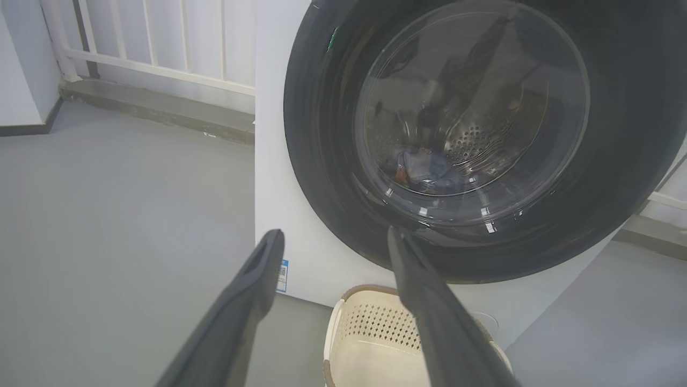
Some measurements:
How far back from the lens is the surface at (528, 211), in inches?
14.5 inches.

What's the camera's distance to the surface at (343, 206), in inches?
15.9 inches.

How much extra distance from the camera does the surface at (105, 236) have compared with the surface at (449, 237), in inches?
10.2 inches.

How far does the camera sit from the surface at (415, 351), in inches?
21.2 inches.

Compute the depth of the surface at (377, 239) in camera coordinates. I need it in inches.
16.5 inches.

